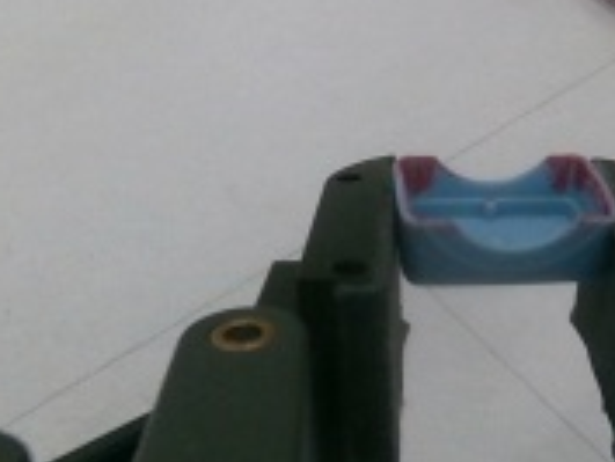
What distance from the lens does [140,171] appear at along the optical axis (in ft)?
0.695

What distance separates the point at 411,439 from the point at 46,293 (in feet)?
0.308

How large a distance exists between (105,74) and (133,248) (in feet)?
0.236

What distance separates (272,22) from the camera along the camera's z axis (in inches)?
9.86

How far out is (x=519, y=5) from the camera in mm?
241

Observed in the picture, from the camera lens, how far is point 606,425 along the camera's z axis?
143 millimetres

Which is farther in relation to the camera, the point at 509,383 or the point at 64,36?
the point at 64,36

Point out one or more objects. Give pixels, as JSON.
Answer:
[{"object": "small blue cap", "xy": [505, 220]}]

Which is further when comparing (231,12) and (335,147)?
(231,12)

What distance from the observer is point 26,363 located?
17.5 centimetres

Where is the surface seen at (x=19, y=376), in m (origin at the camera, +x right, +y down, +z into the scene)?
(-0.061, 0.032, 0.173)

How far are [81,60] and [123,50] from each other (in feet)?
0.041

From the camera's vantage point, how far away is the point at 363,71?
22.8cm

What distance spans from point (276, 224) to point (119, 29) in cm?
10.3

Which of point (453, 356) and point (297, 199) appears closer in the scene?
point (453, 356)

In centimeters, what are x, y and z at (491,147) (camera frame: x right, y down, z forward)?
(5.0, -2.2, 20.0)

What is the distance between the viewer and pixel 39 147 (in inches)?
8.80

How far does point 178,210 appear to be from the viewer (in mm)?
200
